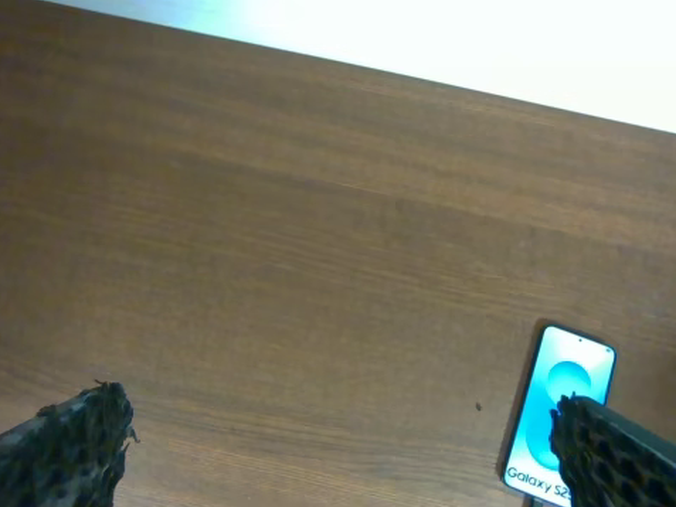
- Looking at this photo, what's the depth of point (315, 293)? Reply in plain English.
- From the lens, point (315, 293) is about 466 millimetres away.
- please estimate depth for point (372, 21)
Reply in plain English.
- Along the camera's viewing axis, point (372, 21) is 463 millimetres out.
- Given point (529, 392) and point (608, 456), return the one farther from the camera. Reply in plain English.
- Ranking point (529, 392) and point (608, 456) by depth, the farther comes out as point (529, 392).
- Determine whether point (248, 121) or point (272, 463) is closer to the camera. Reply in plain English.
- For point (248, 121) versus point (272, 463), closer to the camera is point (272, 463).
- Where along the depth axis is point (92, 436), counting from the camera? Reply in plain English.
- The photo places point (92, 436) at a depth of 83 millimetres.
